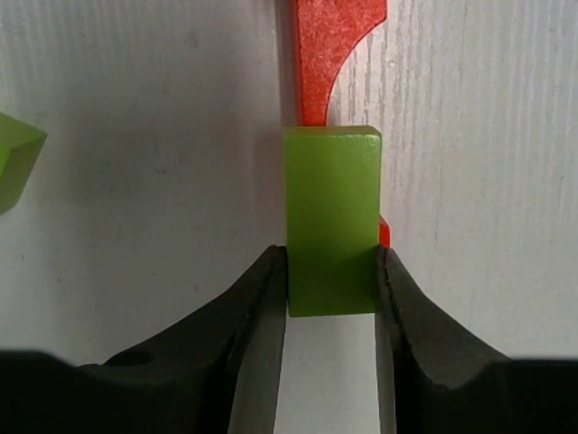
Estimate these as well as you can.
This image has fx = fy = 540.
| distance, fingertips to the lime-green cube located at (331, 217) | 1.5 cm |
